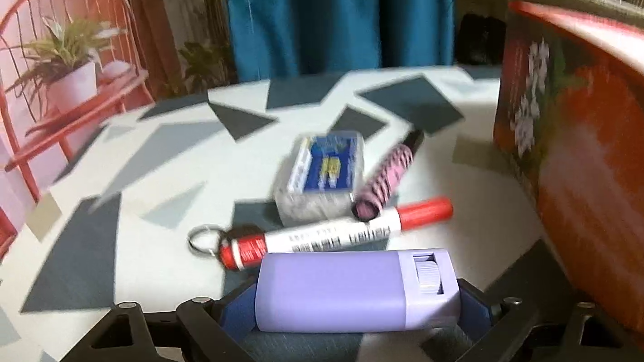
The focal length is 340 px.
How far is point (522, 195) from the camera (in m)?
0.229
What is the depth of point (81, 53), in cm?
53.3
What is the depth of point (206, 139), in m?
0.314
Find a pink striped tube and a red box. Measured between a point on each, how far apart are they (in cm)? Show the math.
Pink striped tube: at (385, 181), depth ~ 20.8 cm
Red box: at (612, 177), depth ~ 12.7 cm
Difference in the image plane ~ 10.3 cm
Depth difference = 20.8 - 12.7 = 8.1 cm
Distance = sqrt(difference in the image plane**2 + depth difference**2) = sqrt(10.3**2 + 8.1**2) = 13.1 cm
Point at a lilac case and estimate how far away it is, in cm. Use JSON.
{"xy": [354, 290], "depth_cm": 12.7}
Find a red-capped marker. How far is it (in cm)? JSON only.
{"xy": [336, 236], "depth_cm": 18.8}
